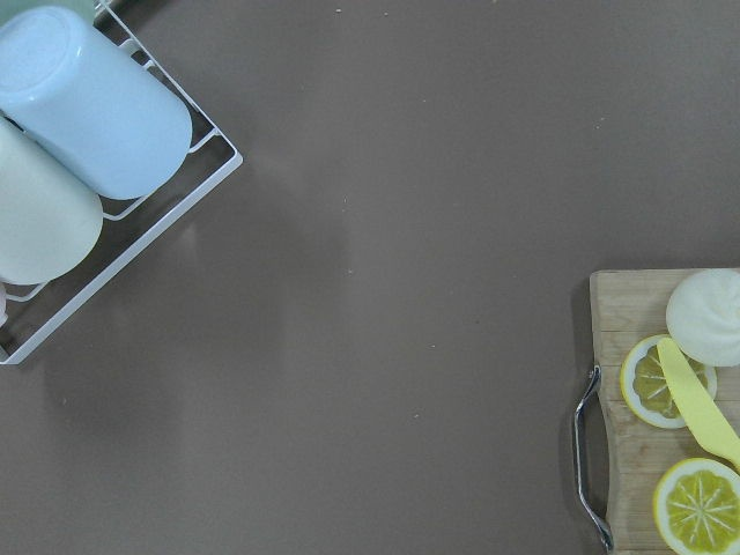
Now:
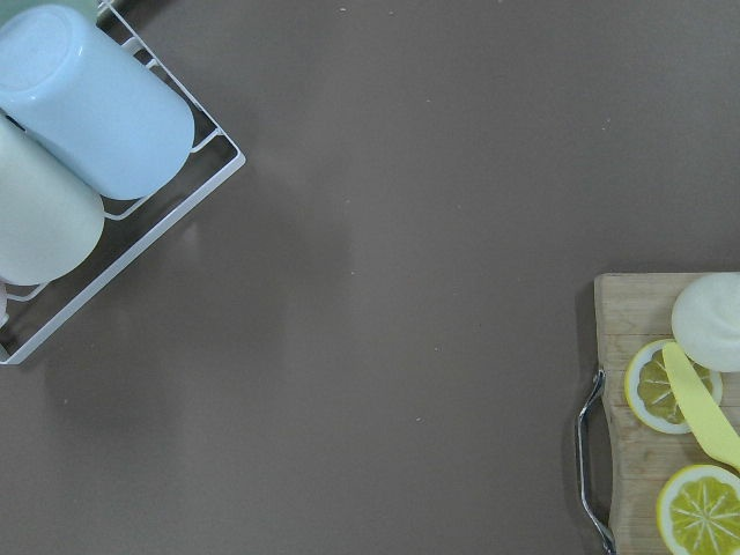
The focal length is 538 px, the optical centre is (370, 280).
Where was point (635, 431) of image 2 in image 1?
[631, 426]
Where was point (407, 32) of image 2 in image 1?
[403, 33]
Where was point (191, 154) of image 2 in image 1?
[189, 154]
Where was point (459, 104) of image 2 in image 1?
[455, 103]
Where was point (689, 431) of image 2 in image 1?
[685, 426]
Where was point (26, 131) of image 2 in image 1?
[24, 131]
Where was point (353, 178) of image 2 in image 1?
[350, 177]
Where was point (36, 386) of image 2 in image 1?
[35, 387]
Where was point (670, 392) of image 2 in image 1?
[665, 387]
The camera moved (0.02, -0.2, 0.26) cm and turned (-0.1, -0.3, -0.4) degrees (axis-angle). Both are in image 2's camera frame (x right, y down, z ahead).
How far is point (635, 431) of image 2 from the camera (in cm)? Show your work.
Match in image 1: (631, 426)
Lens distortion: small
With the camera's turn undone = (631, 426) rotated by (0.1, 0.3, 0.4) degrees = (633, 427)
Parallax in y = 427 − 431 = -4 px, too small to triangulate
Depth ≈ 33.4 cm
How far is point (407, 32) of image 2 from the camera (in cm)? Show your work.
Match in image 1: (403, 33)
Lens distortion: small
With the camera's turn undone = (403, 33) rotated by (0.1, 0.3, 0.4) degrees = (408, 32)
Parallax in x = 408 − 407 = 1 px, too small to triangulate
Depth ≈ 40.3 cm
